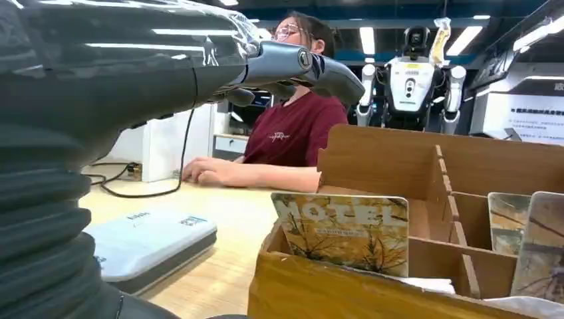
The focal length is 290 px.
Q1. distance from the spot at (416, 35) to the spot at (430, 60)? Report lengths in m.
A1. 0.23

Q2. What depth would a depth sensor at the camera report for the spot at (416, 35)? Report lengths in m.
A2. 1.93

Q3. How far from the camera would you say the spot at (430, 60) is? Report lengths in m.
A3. 1.84

